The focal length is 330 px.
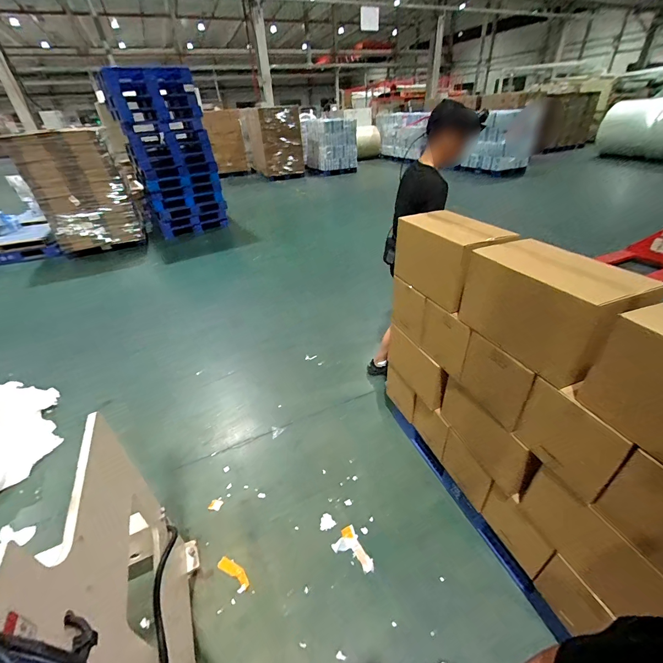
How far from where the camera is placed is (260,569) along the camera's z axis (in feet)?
4.62

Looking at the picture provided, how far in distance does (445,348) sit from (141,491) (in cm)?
126.1

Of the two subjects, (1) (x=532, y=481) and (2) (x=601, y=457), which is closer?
(2) (x=601, y=457)

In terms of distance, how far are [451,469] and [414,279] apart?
2.940 ft

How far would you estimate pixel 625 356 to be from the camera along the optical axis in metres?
0.83

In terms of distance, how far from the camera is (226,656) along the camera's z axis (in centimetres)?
117.3

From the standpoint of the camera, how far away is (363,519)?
156.5cm

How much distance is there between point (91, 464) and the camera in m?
0.87

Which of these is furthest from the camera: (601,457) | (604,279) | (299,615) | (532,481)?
(299,615)

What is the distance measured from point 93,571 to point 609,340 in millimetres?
1339

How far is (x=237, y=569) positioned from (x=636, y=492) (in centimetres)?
143.9

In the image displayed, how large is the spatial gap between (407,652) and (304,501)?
68.1cm

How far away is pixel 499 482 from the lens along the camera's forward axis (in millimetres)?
1257

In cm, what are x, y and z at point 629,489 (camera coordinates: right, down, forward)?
(72.7, 38.6, 80.0)

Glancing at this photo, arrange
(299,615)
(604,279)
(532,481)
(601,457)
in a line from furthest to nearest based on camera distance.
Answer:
(299,615), (532,481), (604,279), (601,457)

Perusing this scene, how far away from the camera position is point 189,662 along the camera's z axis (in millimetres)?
1113

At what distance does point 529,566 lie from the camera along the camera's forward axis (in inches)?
47.77

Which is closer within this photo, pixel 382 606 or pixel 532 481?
pixel 532 481

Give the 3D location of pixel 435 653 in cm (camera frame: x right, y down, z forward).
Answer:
(37.6, 116.6, 118.9)

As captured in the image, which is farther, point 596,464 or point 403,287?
point 403,287

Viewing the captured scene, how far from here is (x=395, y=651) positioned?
3.866 ft

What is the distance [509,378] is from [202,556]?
147.6 cm

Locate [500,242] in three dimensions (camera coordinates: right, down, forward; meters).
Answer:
(0.606, -0.321, 1.178)
